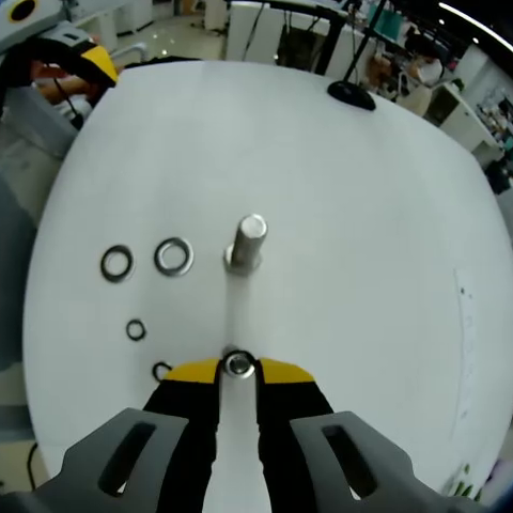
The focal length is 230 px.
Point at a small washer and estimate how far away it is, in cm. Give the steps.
Pixel: (172, 243)
Opposite edges: (173, 237), (173, 276)
Apparent span = 276 − 237 = 39 px
Actual span ≈ 3.5 cm
Depth = focal length × actual span / apparent span = 230 × 3.5 / 39 = 20.6 cm
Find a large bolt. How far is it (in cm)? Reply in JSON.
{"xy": [241, 257], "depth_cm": 16.8}
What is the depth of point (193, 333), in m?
0.177
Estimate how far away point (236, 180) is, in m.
0.226
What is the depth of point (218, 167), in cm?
23.1
